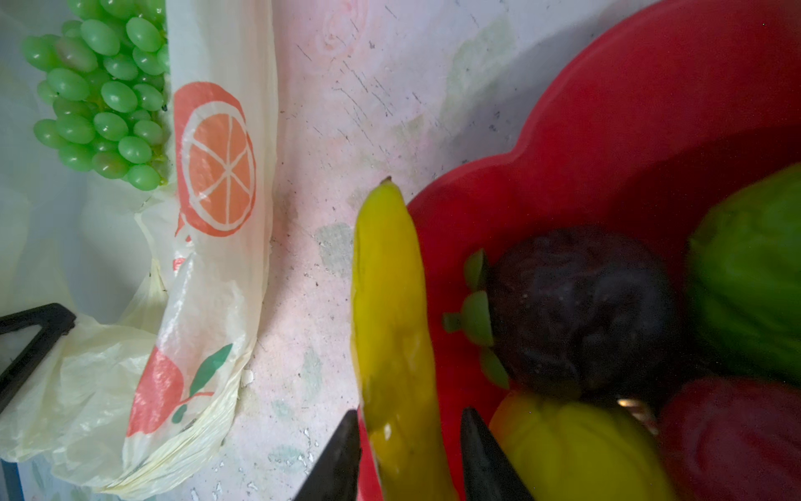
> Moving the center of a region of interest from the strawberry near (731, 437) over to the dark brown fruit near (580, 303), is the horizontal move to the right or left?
left
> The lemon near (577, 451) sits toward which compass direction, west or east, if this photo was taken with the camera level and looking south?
west
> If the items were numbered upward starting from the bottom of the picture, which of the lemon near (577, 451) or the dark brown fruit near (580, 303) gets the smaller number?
the lemon
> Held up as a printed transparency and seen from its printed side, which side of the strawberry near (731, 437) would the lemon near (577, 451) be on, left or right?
left
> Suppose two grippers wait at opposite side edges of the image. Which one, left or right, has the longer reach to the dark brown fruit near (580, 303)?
left
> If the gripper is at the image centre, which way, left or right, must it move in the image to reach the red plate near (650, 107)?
right
